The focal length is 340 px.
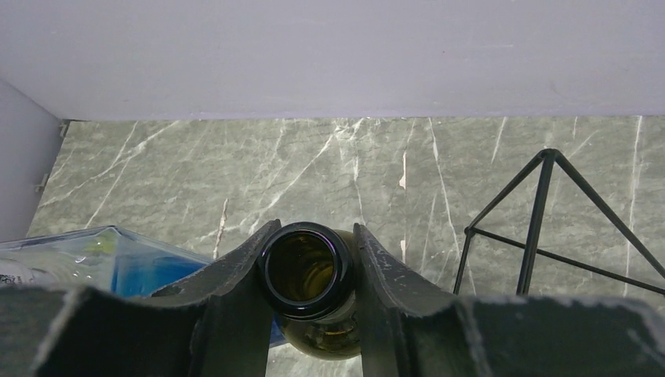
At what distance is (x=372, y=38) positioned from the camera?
13.12 inches

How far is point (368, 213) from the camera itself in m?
0.40

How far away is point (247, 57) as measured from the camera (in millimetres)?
374

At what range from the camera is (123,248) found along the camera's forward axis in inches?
5.15

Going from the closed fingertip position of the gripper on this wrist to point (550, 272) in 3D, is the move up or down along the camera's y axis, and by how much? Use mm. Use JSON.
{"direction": "down", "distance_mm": 68}

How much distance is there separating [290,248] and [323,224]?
0.28m

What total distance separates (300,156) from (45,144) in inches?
16.03

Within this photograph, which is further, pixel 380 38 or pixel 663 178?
pixel 663 178

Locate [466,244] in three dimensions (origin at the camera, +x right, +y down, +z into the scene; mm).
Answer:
(148, 59, 370)

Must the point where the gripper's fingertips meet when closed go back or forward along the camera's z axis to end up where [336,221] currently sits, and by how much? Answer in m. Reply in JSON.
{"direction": "forward", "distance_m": 0.253}

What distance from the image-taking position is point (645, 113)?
393mm

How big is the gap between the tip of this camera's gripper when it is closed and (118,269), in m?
0.08

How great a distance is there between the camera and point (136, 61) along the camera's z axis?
1.293 ft

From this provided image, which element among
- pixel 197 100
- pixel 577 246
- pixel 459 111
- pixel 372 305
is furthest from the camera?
pixel 197 100

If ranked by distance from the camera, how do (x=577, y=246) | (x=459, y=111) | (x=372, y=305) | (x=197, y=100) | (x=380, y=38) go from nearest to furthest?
(x=372, y=305) < (x=380, y=38) < (x=577, y=246) < (x=459, y=111) < (x=197, y=100)

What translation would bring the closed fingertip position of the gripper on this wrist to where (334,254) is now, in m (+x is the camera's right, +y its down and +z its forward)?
(0.007, 0.005, -0.028)

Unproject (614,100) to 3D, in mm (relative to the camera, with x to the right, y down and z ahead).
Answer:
(319, -102, 378)

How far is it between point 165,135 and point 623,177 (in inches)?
22.77

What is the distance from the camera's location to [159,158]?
469 mm

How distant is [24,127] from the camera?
0.48m

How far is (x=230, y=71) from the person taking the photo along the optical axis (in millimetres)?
396

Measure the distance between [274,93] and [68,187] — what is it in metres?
0.33

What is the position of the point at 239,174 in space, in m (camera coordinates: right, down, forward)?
(-0.120, -0.021, 0.442)

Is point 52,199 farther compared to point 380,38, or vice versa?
point 52,199

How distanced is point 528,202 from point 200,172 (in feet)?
1.33

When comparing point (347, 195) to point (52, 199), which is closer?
point (347, 195)

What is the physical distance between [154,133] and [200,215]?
154 mm
